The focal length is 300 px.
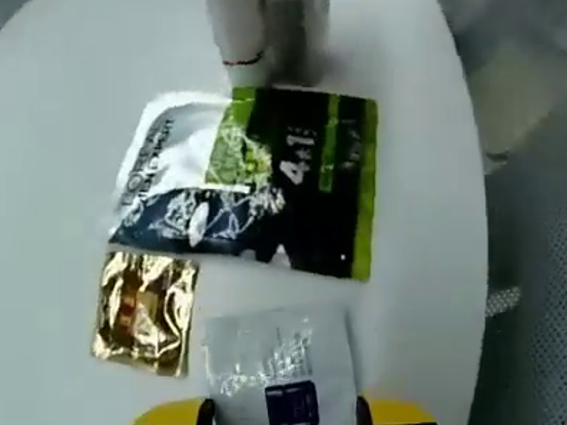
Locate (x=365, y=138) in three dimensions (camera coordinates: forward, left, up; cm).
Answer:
(17.7, -4.9, 4.6)

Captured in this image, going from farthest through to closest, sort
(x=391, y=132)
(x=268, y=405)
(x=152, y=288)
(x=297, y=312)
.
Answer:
1. (x=391, y=132)
2. (x=152, y=288)
3. (x=297, y=312)
4. (x=268, y=405)

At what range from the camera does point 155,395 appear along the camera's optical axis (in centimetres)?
12.9

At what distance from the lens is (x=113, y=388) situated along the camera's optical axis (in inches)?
5.13

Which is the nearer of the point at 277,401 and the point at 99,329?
the point at 277,401

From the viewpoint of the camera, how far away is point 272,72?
183mm

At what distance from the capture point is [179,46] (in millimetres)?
235

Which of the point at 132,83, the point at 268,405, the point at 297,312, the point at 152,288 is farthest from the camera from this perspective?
the point at 132,83

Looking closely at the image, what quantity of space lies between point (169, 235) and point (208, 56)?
0.509ft

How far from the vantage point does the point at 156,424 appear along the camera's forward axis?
0.228 ft

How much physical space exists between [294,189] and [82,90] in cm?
23.6

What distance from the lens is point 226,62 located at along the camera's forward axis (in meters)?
0.17

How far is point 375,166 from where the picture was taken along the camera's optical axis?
0.17 m

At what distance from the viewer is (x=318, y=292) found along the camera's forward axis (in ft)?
0.48

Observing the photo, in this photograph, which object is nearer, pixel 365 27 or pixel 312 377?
pixel 312 377

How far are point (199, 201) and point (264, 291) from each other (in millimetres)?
63

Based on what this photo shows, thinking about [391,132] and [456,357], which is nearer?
[456,357]

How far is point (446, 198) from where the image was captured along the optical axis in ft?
0.53

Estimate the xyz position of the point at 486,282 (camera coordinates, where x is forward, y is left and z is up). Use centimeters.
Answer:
(14.1, -11.5, -3.4)

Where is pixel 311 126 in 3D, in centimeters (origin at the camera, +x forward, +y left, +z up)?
(18.1, -1.7, 5.3)

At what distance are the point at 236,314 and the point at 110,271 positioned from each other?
0.272 ft

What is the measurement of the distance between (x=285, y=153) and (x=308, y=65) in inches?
2.55

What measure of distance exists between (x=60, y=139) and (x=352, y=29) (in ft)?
0.87
